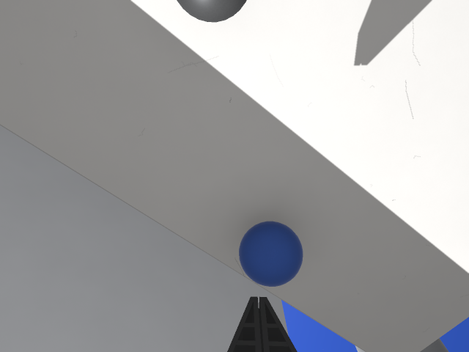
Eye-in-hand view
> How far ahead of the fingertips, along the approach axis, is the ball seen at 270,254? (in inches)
Around 2.3in forward.
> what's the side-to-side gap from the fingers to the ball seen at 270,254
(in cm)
1.1cm right, approximately.
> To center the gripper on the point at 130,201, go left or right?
That's left.
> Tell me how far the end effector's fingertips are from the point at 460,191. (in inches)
That's about 7.0in.
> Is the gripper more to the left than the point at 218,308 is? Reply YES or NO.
NO.
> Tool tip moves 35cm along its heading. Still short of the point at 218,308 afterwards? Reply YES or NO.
NO.
